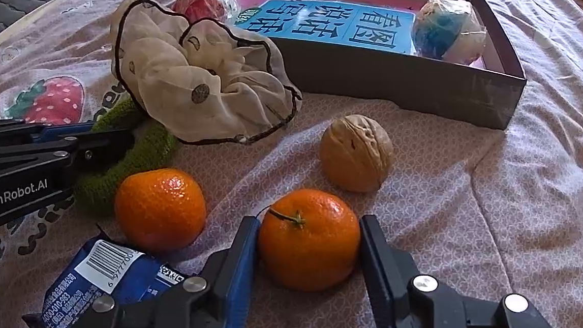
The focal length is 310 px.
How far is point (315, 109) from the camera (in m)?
0.18
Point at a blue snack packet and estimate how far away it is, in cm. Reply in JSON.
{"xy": [103, 267], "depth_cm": 9.1}
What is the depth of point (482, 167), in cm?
14.6
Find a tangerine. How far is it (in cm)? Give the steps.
Pixel: (309, 230)
Endpoints: (259, 230), (357, 250)
Span in pixels = √((357 - 259)² + (250 - 230)²) = 100 px
True span ≈ 3.5 cm
Depth = focal length · true span / span in pixels = 310 · 3.5 / 100 = 10.8 cm
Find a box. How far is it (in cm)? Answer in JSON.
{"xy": [482, 97], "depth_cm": 16.3}
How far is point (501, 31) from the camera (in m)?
0.21
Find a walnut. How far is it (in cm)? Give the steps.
Pixel: (355, 147)
Endpoints: (350, 190), (361, 115)
Span in pixels = √((361 - 350)² + (190 - 115)²) = 76 px
True span ≈ 3.3 cm
Depth = focal length · true span / span in pixels = 310 · 3.3 / 76 = 13.5 cm
